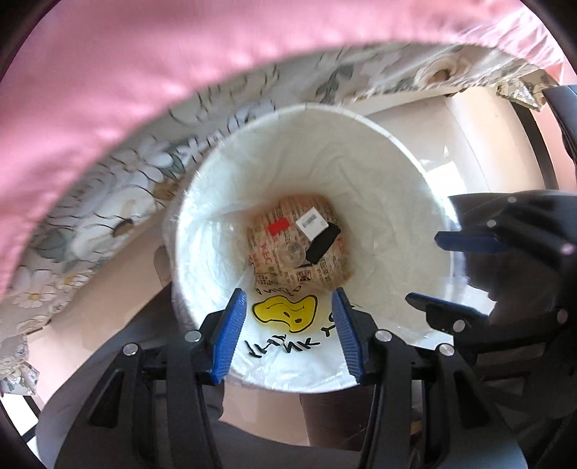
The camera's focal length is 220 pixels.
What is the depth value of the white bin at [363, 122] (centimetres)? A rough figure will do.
17
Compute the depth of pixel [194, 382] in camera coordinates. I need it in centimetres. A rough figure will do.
5
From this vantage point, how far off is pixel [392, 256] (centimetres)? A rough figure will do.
26
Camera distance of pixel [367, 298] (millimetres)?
284
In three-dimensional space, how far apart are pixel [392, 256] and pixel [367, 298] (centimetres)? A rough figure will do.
7
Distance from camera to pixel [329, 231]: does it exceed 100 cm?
no
